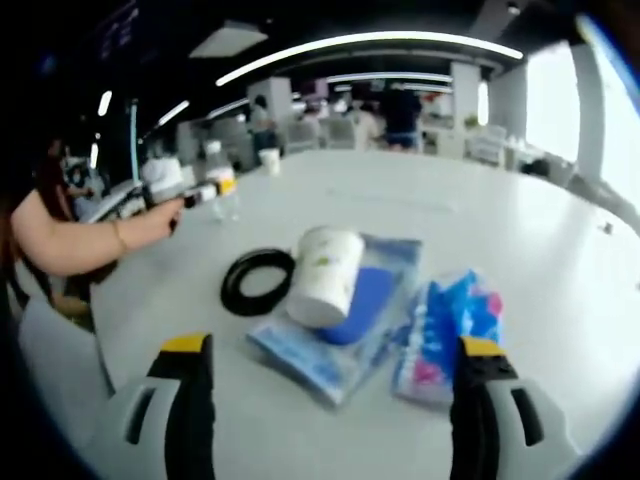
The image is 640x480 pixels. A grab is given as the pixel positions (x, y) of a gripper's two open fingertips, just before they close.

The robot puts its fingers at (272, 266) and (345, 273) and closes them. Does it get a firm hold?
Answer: No

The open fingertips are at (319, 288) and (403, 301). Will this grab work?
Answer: No

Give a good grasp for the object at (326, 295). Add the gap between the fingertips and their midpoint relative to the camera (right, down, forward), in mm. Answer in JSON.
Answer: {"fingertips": [[285, 275], [367, 282]], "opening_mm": 80, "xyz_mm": [-4, 33, 197]}

